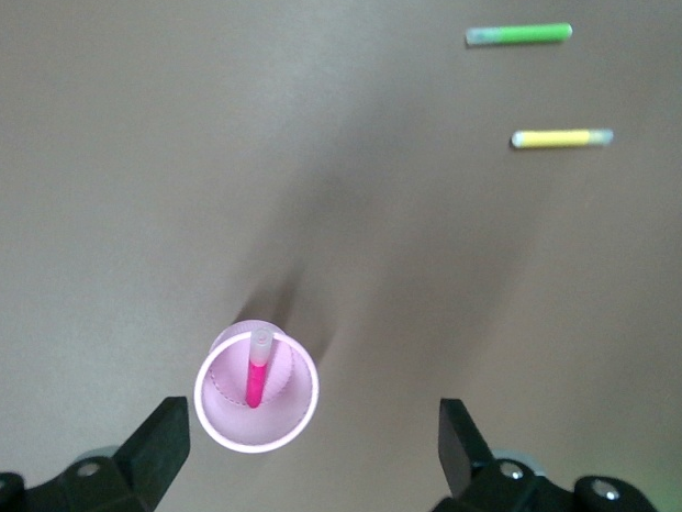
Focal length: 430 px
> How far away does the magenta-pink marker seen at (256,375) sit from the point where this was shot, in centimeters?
33.6 centimeters.
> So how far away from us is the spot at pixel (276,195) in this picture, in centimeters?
41.5 centimeters.
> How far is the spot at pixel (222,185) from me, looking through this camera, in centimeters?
40.3 centimeters.
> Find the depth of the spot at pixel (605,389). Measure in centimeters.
50.4 centimeters.
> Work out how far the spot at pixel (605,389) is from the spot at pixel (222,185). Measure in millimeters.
496 millimeters.
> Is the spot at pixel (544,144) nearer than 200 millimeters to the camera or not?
No.
